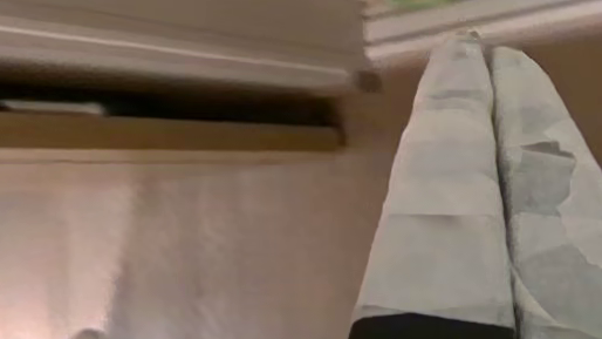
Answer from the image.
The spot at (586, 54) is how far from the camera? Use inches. About 39.3 inches.
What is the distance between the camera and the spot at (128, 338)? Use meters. I'd say 1.856 meters.
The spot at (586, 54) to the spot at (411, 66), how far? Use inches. Approximately 11.6 inches.
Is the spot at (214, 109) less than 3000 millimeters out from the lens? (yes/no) Yes.
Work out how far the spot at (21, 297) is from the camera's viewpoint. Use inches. Maybe 89.2 inches.
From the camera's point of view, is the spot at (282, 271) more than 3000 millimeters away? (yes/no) No.
